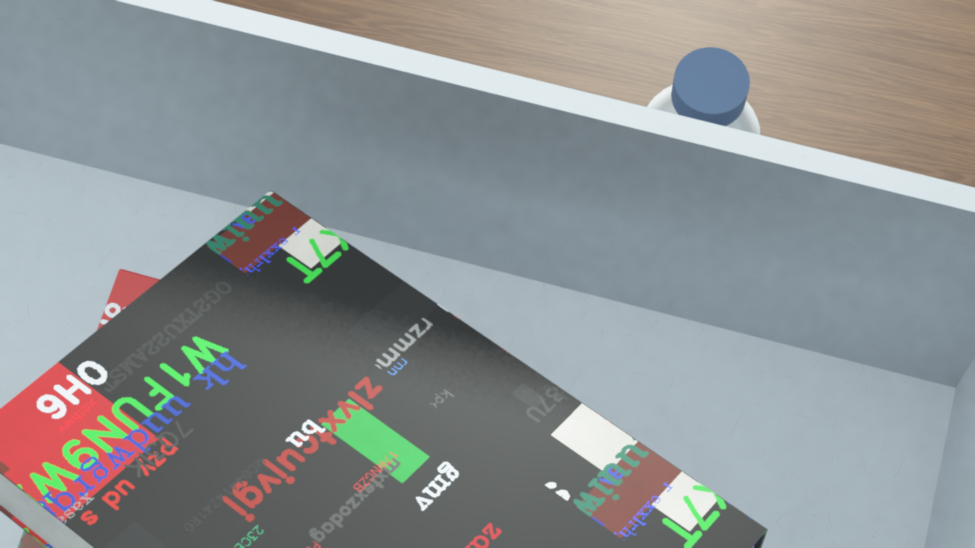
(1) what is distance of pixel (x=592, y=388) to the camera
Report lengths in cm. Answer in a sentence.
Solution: From the lens, pixel (x=592, y=388) is about 91.1 cm away.
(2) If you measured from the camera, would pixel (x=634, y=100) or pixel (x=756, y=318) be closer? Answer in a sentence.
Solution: Of pixel (x=634, y=100) and pixel (x=756, y=318), the shallower in depth is pixel (x=756, y=318).
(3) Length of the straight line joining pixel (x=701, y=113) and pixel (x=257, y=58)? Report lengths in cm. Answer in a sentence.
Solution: The direct distance between pixel (x=701, y=113) and pixel (x=257, y=58) works out to 17.6 cm.
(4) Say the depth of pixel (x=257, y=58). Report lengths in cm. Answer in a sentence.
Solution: The z-distance from the camera to pixel (x=257, y=58) is 80.9 cm.
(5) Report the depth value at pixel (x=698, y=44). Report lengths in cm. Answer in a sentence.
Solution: The estimated depth of pixel (x=698, y=44) from the camera is 197.9 cm.
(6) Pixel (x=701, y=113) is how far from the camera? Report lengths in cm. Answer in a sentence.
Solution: The z-distance from the camera to pixel (x=701, y=113) is 80.6 cm.
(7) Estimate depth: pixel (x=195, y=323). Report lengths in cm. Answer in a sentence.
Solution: Pixel (x=195, y=323) has a depth from the camera of 77.7 cm.
